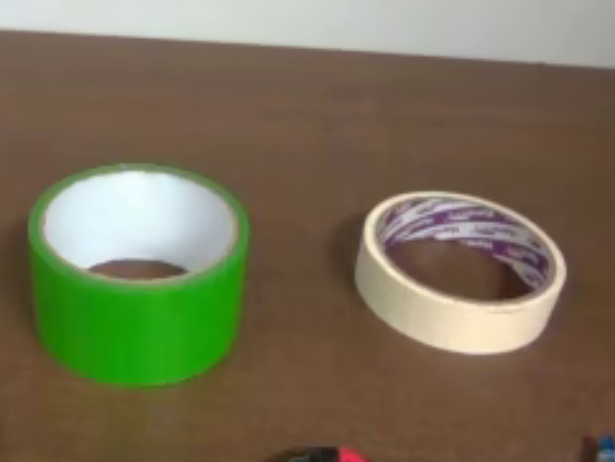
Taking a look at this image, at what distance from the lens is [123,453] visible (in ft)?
0.981

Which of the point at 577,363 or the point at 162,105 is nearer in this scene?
the point at 577,363

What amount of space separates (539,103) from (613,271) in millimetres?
186

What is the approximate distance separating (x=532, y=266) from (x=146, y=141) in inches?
8.77

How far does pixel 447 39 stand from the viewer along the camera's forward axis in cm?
63.0

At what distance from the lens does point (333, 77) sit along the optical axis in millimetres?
585

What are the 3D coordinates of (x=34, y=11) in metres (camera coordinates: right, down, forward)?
(-0.200, -0.161, 0.581)

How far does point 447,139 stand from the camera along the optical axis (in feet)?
1.752

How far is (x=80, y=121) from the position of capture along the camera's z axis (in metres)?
0.493

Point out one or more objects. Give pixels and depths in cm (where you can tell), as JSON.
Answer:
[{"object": "green tape roll", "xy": [139, 266]}, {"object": "cream tape roll", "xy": [460, 266], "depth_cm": 42.4}]

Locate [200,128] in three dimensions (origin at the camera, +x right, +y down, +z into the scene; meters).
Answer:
(-0.067, -0.062, 0.503)

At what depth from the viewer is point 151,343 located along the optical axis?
31.3 centimetres

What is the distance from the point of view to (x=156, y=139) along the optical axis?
488mm

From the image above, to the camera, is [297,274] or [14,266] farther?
[297,274]

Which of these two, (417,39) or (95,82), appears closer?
(95,82)

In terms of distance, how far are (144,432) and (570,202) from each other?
0.288 meters

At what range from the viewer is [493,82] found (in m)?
0.612

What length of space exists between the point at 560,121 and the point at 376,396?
30.1cm
